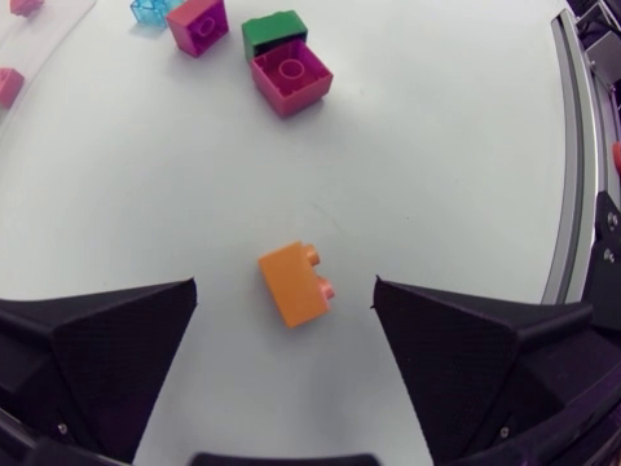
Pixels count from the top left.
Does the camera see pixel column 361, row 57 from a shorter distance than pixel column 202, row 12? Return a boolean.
False

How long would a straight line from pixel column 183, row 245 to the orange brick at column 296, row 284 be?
~0.067 m

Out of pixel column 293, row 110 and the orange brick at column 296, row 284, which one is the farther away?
Pixel column 293, row 110

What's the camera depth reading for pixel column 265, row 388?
~0.141 m

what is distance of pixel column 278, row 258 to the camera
~0.117 m

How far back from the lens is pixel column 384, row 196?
~0.156 m

